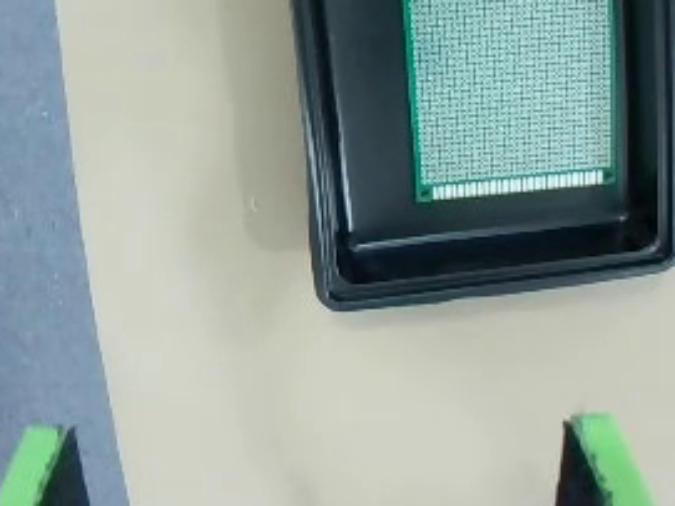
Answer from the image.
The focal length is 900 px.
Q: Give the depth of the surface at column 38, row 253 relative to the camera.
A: Roughly 51.0 inches.
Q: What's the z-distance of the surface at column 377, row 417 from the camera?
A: Roughly 15.2 inches.
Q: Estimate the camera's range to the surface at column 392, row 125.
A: Roughly 13.2 inches.
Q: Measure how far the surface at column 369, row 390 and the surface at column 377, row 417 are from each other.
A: Roughly 0.6 inches.
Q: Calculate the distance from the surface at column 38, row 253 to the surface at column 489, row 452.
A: Roughly 40.9 inches.
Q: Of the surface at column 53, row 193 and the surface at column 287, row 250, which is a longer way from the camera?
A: The surface at column 53, row 193.
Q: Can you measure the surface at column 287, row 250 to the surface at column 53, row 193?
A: Roughly 38.8 inches.
